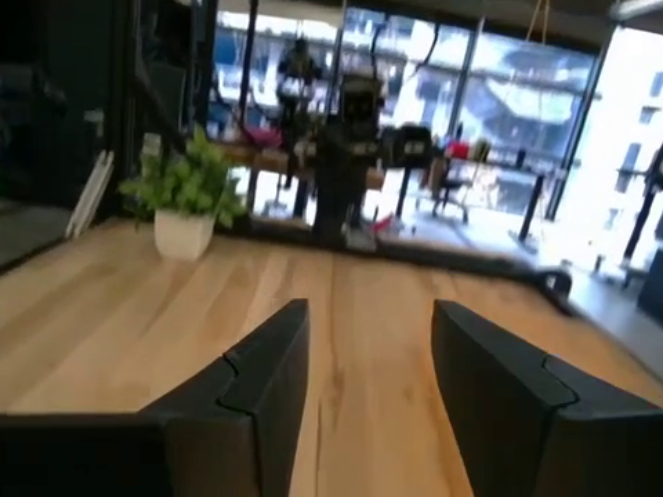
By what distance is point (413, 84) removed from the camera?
4.30 metres

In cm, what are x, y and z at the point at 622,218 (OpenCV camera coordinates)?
(286.8, -29.3, 438.0)

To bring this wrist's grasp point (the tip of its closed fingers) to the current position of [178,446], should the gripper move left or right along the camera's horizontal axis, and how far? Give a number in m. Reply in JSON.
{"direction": "left", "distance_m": 0.023}

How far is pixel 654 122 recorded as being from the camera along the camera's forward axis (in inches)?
164.28

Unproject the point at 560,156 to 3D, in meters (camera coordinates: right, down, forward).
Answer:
(2.243, -0.901, 4.373)

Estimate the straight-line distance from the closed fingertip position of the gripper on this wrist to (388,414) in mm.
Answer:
306

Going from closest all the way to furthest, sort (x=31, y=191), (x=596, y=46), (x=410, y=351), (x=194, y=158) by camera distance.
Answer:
(x=410, y=351) → (x=194, y=158) → (x=31, y=191) → (x=596, y=46)

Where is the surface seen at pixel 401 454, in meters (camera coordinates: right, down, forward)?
(0.053, 0.158, 0.344)

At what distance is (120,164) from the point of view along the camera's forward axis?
2.373ft

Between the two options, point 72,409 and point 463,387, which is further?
point 72,409

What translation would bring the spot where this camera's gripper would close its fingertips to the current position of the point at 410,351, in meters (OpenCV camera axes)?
(0.076, 0.095, 0.388)

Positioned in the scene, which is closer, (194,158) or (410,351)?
(410,351)

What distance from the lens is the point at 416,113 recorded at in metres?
4.37

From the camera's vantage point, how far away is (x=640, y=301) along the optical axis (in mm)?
3410

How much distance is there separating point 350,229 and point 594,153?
443.2cm

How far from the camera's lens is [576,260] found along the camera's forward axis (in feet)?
14.02

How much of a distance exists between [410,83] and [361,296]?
408.1cm

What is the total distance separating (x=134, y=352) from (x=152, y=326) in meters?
0.05

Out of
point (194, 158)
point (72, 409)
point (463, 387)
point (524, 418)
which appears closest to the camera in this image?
point (524, 418)

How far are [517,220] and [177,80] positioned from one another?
345.1 cm

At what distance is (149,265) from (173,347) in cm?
20.2

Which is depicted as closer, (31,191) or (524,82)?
(31,191)

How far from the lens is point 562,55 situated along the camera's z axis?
4.14 meters

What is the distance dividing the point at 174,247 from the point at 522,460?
0.61 meters

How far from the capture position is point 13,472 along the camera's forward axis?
0.04 meters

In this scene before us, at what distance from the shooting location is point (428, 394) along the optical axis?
425 millimetres

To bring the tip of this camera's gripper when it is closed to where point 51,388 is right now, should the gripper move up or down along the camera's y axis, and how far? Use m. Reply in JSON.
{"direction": "down", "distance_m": 0.090}
